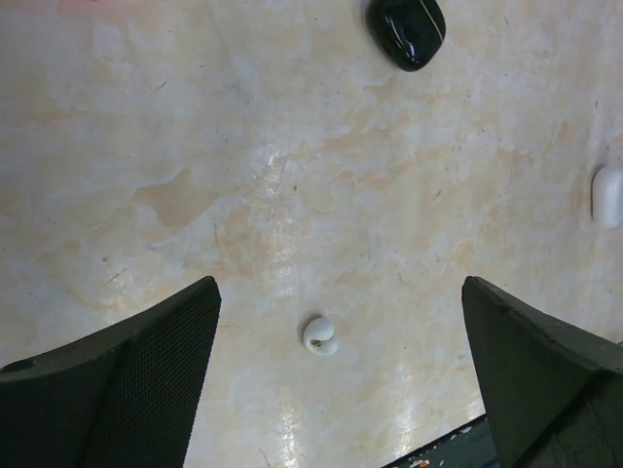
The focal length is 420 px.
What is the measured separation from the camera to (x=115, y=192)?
0.703ft

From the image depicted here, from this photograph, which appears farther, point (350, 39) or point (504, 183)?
point (504, 183)

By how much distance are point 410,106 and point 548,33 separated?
16.4 cm

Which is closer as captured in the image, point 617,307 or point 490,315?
point 490,315

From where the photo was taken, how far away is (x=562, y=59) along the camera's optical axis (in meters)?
0.35

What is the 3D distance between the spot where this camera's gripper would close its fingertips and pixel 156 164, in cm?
12.7

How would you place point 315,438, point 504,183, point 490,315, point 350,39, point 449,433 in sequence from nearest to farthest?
1. point 490,315
2. point 350,39
3. point 315,438
4. point 504,183
5. point 449,433

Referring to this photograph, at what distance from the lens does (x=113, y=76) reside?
203 mm

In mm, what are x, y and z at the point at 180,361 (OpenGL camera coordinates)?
(-35, -34, -116)

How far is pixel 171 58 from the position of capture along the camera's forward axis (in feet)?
0.70

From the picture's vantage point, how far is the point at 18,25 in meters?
0.18

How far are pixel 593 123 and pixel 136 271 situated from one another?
431 millimetres

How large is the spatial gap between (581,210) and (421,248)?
226mm

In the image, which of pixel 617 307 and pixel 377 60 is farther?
pixel 617 307

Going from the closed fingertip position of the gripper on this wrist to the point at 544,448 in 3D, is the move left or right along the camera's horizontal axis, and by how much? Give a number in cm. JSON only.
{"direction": "right", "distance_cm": 3.9}

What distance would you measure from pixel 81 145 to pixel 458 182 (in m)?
0.25

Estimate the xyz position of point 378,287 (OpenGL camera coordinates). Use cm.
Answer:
(4.9, -3.9, -30.8)

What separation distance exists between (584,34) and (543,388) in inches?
15.85

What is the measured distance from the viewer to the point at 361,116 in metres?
0.27

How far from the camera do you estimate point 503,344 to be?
0.352 ft

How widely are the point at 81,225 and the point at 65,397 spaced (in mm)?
161

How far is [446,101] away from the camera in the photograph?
11.89 inches

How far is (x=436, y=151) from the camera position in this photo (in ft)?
1.01

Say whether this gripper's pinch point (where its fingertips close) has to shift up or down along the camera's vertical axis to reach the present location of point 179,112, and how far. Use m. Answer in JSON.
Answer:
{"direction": "up", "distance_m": 0.082}

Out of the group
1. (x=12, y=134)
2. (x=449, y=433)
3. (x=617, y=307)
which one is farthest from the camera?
(x=617, y=307)

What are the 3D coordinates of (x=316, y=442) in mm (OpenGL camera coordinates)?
(4, -155, -312)

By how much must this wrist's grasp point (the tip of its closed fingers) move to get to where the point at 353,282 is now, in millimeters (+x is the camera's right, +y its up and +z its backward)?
(20, -15, -148)
